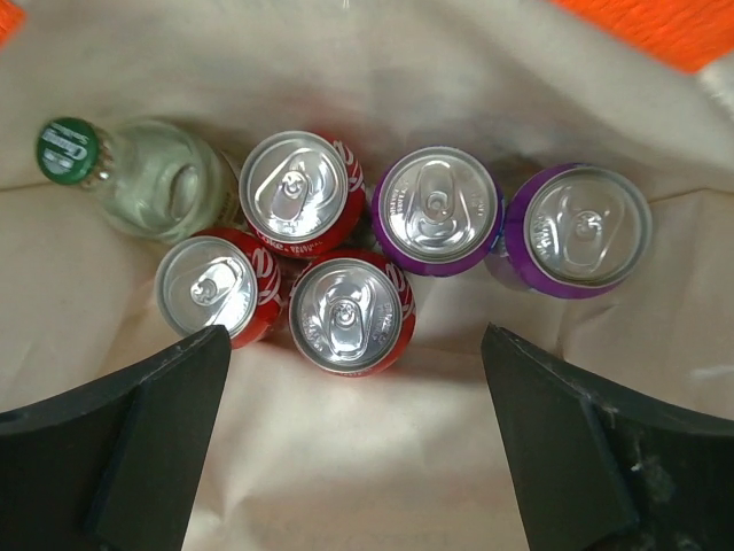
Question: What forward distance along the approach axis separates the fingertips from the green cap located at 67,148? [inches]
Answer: Around 2.7 inches to go.

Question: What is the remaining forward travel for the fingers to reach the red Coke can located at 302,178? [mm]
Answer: Around 93 millimeters forward.

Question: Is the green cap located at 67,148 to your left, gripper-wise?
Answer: Yes.

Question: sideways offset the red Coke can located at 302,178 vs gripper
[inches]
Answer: 1.0 inches to the left to line up with the red Coke can located at 302,178.

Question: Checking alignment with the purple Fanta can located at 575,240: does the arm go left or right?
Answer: Pretty sure it's right.

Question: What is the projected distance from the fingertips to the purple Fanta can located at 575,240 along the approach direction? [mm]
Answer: About 60 millimeters.

